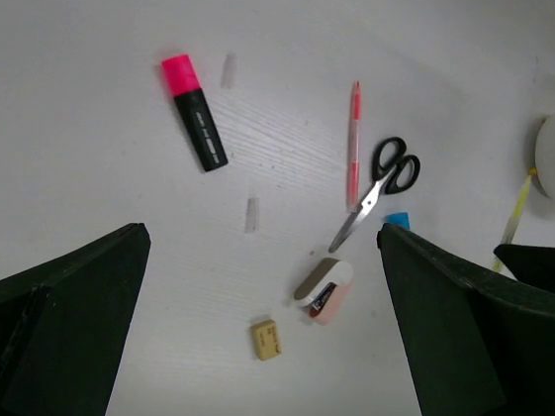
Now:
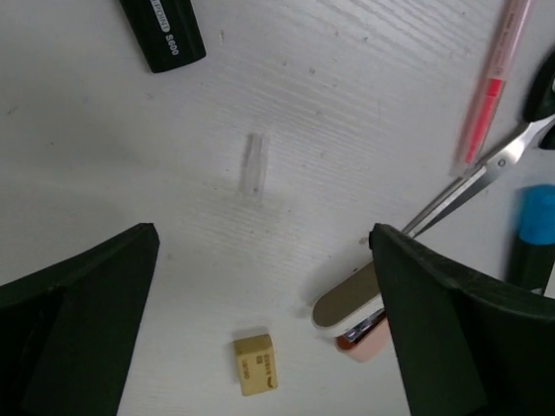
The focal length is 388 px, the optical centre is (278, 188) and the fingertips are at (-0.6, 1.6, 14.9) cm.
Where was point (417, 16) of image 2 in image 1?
[314, 140]
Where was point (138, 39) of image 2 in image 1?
[200, 157]
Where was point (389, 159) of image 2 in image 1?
[315, 206]
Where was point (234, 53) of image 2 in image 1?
[239, 161]
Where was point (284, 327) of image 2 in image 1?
[279, 313]
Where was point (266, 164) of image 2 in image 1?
[258, 213]
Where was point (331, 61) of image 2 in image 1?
[281, 162]
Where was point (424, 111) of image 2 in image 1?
[326, 181]
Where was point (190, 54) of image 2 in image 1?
[222, 162]
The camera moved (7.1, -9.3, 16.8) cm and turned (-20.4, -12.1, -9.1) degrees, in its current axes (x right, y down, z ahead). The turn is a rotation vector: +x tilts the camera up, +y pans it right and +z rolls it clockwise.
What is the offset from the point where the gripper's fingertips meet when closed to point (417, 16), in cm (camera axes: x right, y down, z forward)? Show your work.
Match in image 1: (314, 140)
Lens distortion: small
With the camera's turn undone = (314, 140) rotated by (20.4, 12.1, 9.1) degrees = (431, -5)
Parallax in y = -5 − 16 = -21 px
Pixels from centre = -5 − 188 = -193 px
Depth = (focal length × move down − pixels from centre × move ahead) / parallax = (388 × (-9.3) − (-193) × 16.8) / (-21) = (-3608.4 − (-3242.4)) / (-21) = -366 / (-21) = 17.4 cm
Right of the camera = (x − centre x) × depth / focal length = (417 − 278) × 17.4 / 388 = 6.2 cm
Down from the camera = (y − centre y) × depth / focal length = (16 − 188) × 17.4 / 388 = -7.7 cm
From the fingertips = (right, down, depth) − fingertips = (6.2, -7.7, 17.4) − (-0.6, 1.6, 14.9) = (6.8, -9.3, 2.5) cm
Would closing now pinch that exact spot? no
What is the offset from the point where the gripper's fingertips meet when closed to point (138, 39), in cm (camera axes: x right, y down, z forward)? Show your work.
Match in image 1: (200, 157)
Lens distortion: small
With the camera's turn undone = (200, 157) rotated by (20.4, 12.1, 9.1) degrees = (298, 3)
Parallax in x = 298 − 138 = 160 px
Pixels from centre = 298 − 278 = 20 px
Depth = (focal length × move right − pixels from centre × move ahead) / parallax = (388 × 7.1 − 20 × 16.8) / 160 = (2754.8 − 336) / 160 = 2418.8 / 160 = 15.1 cm
Right of the camera = (x − centre x) × depth / focal length = (138 − 278) × 15.1 / 388 = -5.4 cm
Down from the camera = (y − centre y) × depth / focal length = (39 − 188) × 15.1 / 388 = -5.8 cm
From the fingertips = (right, down, depth) − fingertips = (-5.4, -5.8, 15.1) − (-0.6, 1.6, 14.9) = (-4.8, -7.4, 0.2) cm
Would closing now pinch that exact spot? no
